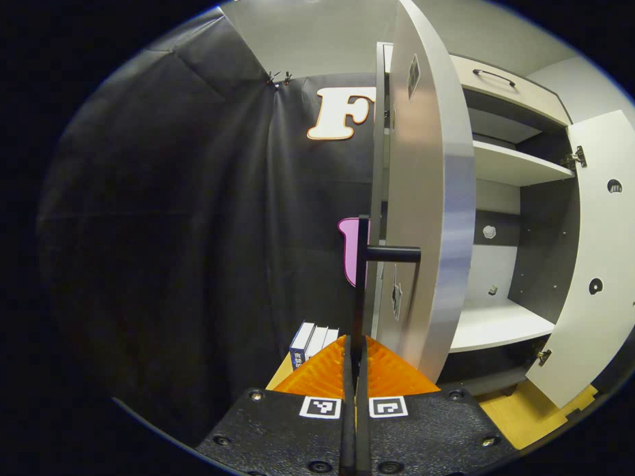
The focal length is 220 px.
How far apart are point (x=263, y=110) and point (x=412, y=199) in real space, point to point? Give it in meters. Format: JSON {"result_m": 0.885}
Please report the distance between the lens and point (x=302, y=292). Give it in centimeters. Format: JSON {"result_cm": 81.3}
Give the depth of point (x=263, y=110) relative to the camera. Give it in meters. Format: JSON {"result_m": 0.748}
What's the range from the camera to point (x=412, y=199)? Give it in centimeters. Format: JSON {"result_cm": 14.3}
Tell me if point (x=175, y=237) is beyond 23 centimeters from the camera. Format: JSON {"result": true}
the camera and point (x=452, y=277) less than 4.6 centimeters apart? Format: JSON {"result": false}
